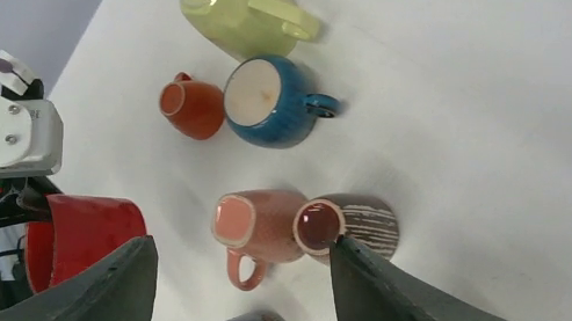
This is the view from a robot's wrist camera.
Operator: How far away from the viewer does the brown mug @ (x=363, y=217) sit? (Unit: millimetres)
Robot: Roughly 335 millimetres.
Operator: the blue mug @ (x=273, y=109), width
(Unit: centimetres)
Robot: That'd be about 9.2 centimetres.
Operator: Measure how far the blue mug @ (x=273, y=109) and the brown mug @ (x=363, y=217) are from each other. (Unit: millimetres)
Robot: My estimate is 126 millimetres.
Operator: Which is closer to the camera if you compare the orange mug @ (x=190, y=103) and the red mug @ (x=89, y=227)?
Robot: The closer one is the red mug.
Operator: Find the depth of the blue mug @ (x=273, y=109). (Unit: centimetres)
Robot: The depth is 39.6 centimetres.
